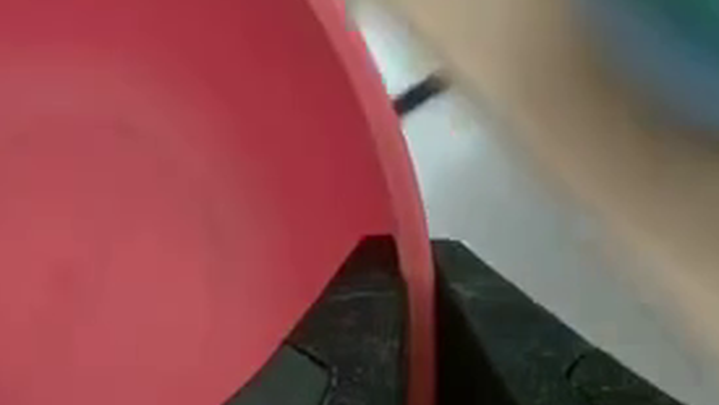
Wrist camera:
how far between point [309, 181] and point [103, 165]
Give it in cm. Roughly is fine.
5 cm.
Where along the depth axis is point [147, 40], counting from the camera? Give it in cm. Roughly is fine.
15 cm.
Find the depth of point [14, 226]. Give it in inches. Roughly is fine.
6 in.
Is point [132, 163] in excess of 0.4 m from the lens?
No.
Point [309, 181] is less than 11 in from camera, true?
Yes.
